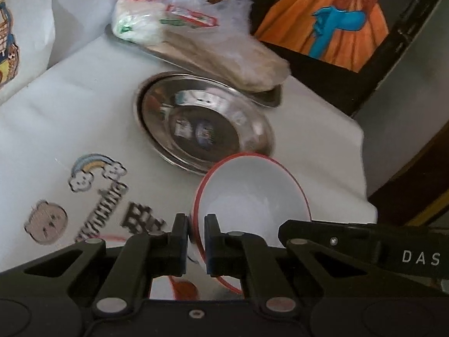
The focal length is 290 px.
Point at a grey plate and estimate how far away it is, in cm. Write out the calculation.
Position in the image: (196, 120)
Endpoints: (135, 98), (270, 153)
Apparent span = √((270 − 135)² + (153 − 98)²) = 146 px
Actual span ≈ 16.4 cm
Depth = focal length × actual span ÷ apparent span = 290 × 16.4 ÷ 146 = 32.6 cm
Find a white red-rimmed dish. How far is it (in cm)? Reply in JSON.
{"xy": [252, 193], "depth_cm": 19.3}
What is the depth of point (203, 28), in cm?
39.8
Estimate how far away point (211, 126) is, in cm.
35.4
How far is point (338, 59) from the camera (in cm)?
100.7
